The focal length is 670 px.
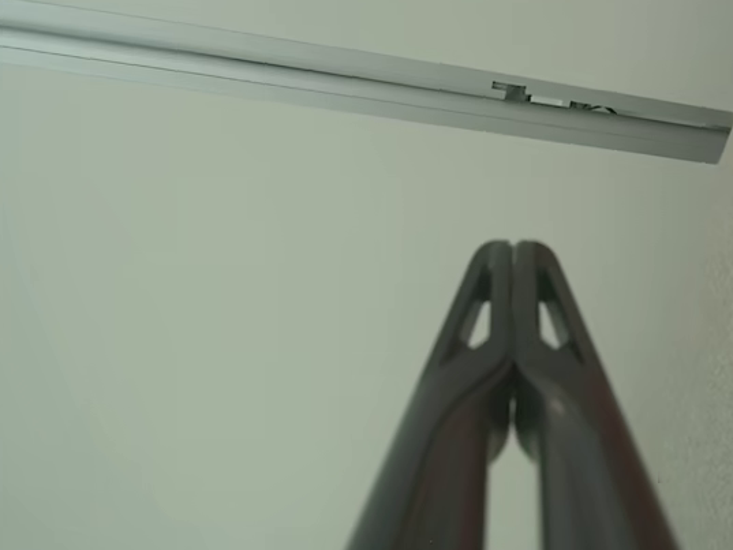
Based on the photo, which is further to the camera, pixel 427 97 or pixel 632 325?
pixel 632 325

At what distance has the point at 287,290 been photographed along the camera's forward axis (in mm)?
896

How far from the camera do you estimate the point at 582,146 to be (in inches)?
27.06

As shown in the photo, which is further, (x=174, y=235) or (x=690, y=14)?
(x=174, y=235)

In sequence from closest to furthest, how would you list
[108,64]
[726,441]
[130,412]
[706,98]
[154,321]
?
1. [726,441]
2. [706,98]
3. [108,64]
4. [154,321]
5. [130,412]

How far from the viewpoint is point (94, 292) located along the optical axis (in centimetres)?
95.7

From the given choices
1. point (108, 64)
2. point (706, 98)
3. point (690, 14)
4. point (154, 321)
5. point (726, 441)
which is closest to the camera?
point (726, 441)

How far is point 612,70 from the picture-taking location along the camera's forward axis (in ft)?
2.065

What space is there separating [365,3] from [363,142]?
0.497 ft

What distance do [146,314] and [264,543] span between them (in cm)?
53.8

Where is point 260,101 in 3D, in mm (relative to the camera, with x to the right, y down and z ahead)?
(-108, -183, 735)

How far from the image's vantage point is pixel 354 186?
77.7cm

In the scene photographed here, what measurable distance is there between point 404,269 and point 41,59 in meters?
0.440

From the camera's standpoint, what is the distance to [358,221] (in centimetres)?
80.8

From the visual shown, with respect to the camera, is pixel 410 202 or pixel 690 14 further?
pixel 410 202

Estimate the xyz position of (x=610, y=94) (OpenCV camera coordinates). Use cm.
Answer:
(24.8, -18.5, 64.5)

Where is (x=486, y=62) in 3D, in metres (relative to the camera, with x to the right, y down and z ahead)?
(0.118, -0.214, 0.654)

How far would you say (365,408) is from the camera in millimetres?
1016

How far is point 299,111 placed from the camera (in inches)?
28.86

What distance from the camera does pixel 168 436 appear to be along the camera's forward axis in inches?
44.40

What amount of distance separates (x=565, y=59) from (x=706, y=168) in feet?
0.667

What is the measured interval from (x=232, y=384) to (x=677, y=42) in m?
0.750

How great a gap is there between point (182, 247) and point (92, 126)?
171 millimetres
